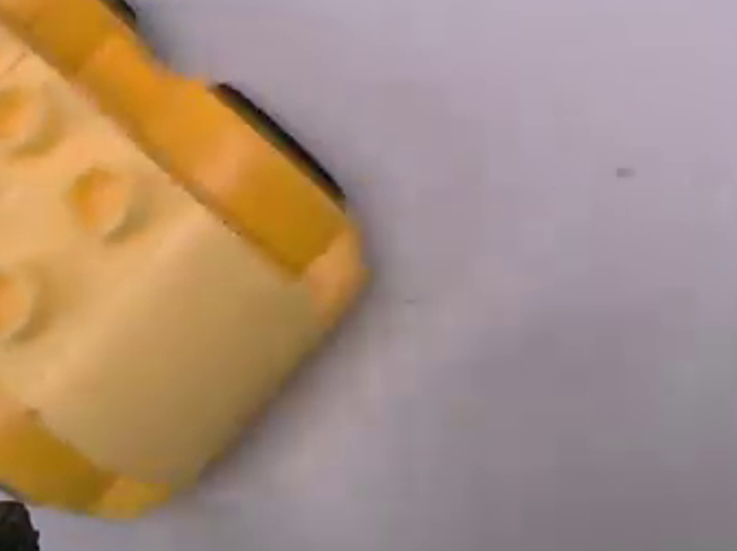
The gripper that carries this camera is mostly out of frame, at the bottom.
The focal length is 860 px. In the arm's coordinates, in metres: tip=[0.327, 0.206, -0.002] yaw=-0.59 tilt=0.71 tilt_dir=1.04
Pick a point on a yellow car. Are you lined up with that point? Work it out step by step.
Yellow car: pixel (38, 200)
Spot straight below the gripper: (472, 520)
Offset right in the picture ~ -0.051 m
Offset up in the picture ~ 0.040 m
Picture right, in the arm's axes = (cos(yaw), sin(yaw)) = (cos(-0.59), sin(-0.59)) = (0.831, -0.556)
Picture up, in the arm's axes = (-sin(yaw), cos(yaw)) = (0.556, 0.831)
Move = offset right * picture right + offset up * picture up = -0.051 * (0.831, -0.556) + 0.040 * (0.556, 0.831) = (-0.020, 0.062) m
Goal = tip + move = (0.327, 0.206) + (-0.020, 0.062) = (0.307, 0.268) m
Distance to move = sqrt((-0.020)**2 + 0.062**2) = 0.065 m
Lined up (within 0.02 m)? 0.065 >= 0.02, so no
